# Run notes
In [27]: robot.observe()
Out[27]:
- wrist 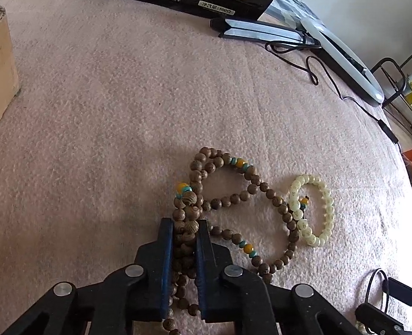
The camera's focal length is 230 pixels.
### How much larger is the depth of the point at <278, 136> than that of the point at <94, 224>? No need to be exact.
approximately 8 centimeters

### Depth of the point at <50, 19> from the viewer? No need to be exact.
approximately 15 centimeters

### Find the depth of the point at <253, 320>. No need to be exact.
approximately 5 centimeters

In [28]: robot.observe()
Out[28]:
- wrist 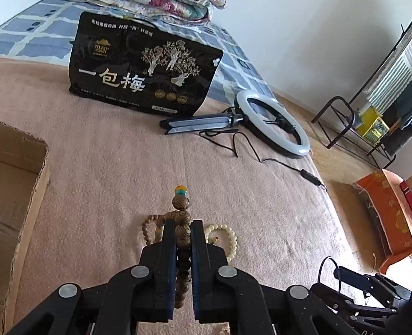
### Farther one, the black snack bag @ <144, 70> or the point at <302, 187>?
the point at <302, 187>

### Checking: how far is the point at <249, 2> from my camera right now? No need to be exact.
approximately 124 centimeters

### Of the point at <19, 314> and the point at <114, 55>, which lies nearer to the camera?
the point at <19, 314>

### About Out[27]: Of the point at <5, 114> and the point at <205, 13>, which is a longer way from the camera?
the point at <205, 13>

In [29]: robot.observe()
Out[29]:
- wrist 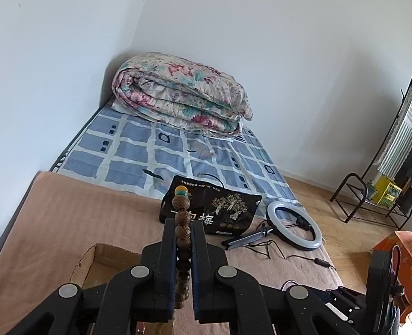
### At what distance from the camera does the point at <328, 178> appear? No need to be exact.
approximately 221 centimeters

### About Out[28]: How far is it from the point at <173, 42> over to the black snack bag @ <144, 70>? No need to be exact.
approximately 7 centimeters

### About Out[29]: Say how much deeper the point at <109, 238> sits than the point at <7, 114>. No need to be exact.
approximately 18 centimeters

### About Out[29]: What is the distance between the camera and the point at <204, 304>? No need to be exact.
approximately 6 centimeters

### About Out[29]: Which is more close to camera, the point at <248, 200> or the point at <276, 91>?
the point at <248, 200>

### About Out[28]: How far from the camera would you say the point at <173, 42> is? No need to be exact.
approximately 31 centimeters

